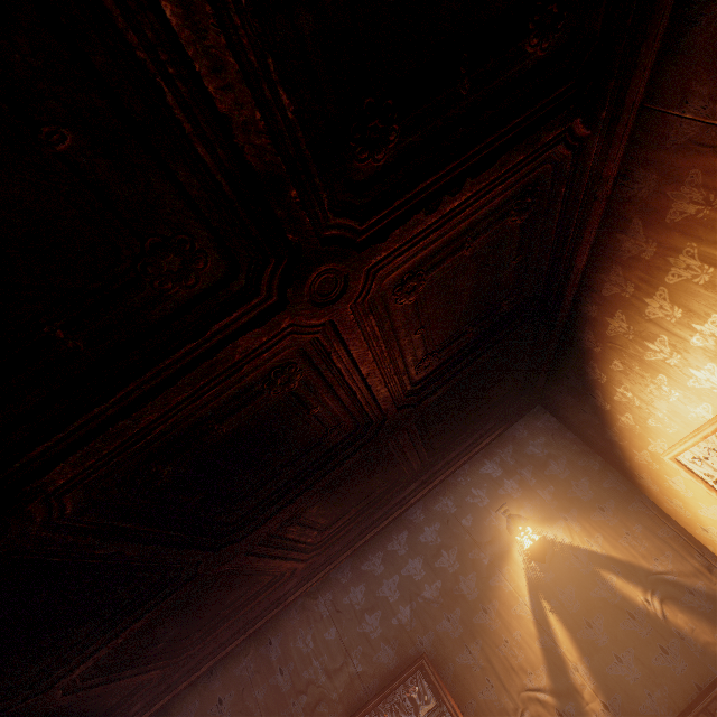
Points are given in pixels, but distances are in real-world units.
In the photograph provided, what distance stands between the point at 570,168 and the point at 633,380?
2.05 m

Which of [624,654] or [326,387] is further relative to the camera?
[624,654]

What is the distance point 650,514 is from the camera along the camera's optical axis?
4.12 m

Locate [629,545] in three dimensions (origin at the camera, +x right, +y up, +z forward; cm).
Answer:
(305, -210, 404)

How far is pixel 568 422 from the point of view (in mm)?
4707

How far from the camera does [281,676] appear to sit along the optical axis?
4285mm

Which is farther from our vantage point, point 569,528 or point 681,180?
point 569,528

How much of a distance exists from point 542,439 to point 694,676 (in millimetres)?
2503

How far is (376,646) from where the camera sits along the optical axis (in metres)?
4.18

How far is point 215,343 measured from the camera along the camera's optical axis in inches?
63.6

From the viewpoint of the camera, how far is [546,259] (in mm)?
2842

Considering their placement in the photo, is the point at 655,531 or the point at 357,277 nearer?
the point at 357,277

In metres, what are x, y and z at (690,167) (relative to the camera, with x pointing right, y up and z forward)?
(1.76, 1.01, 1.90)

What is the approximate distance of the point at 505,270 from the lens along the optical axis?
2609 mm

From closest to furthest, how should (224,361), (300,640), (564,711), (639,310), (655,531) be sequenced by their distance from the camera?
(224,361) → (639,310) → (564,711) → (655,531) → (300,640)

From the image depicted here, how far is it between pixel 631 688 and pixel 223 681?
4.48 metres

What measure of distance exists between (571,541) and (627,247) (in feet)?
11.3

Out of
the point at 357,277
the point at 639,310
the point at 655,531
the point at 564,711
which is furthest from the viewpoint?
the point at 655,531

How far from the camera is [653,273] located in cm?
244

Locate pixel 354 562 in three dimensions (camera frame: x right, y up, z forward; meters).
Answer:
(-0.05, -2.68, 4.70)

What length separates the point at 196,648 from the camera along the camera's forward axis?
4.32m

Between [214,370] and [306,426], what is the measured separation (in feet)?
3.05

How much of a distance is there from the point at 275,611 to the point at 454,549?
2.42 m
